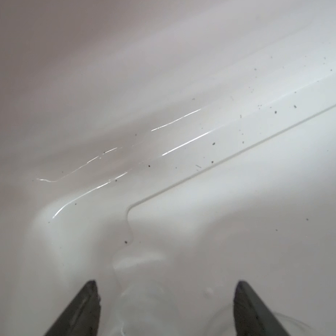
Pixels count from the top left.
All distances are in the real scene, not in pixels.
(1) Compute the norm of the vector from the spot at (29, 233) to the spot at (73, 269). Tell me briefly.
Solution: Best guess: 1.4 inches.
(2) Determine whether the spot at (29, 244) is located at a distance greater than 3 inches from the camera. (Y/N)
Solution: Y
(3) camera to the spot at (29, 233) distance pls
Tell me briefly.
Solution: Roughly 6.3 inches.
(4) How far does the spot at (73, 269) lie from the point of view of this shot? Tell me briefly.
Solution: 6.2 inches or so.
